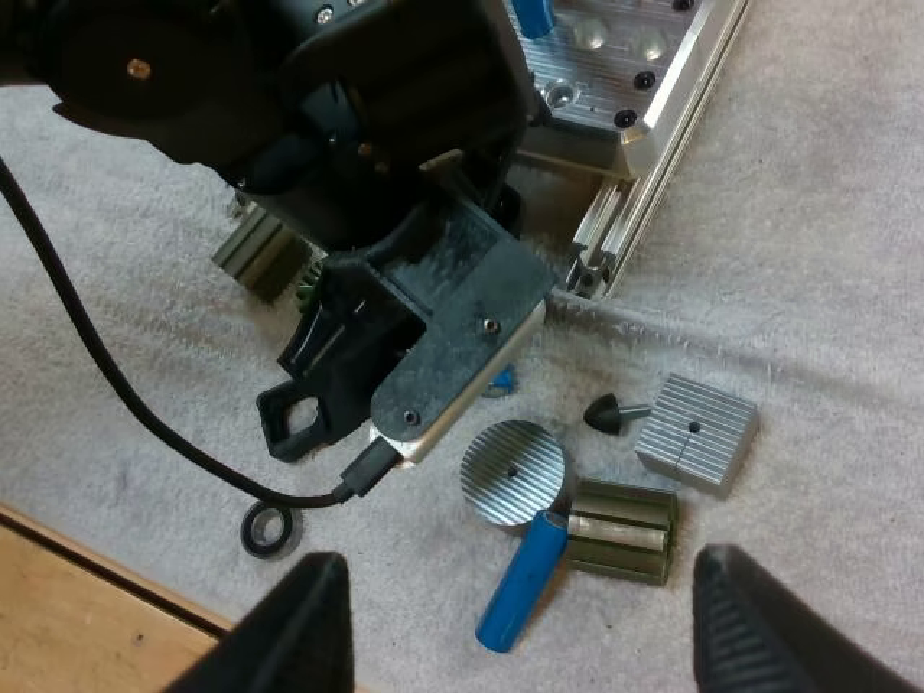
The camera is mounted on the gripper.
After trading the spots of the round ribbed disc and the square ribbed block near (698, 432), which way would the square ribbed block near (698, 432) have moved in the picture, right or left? Left.
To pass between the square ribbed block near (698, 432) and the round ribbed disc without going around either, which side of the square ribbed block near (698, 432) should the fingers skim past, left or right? Left.
